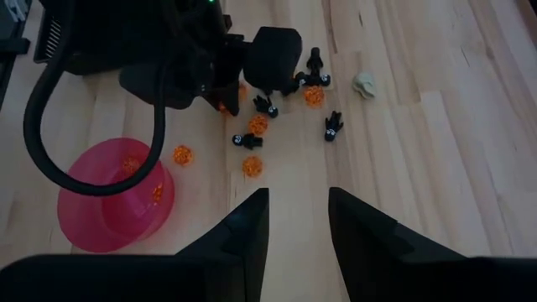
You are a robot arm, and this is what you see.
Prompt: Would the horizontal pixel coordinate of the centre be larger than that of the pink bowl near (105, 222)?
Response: Yes.

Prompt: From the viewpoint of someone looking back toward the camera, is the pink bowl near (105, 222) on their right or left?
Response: Right.

